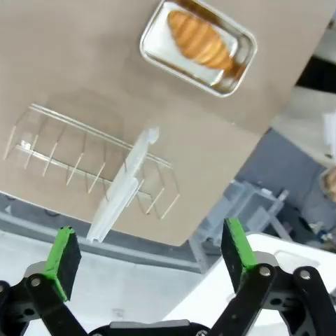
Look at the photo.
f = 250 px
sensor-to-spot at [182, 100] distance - 47 cm
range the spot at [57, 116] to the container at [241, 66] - 34 cm
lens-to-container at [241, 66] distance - 42 cm
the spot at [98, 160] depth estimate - 49 cm
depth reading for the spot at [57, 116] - 42 cm
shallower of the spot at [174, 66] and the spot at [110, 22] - The spot at [110, 22]
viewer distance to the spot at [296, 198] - 200 cm
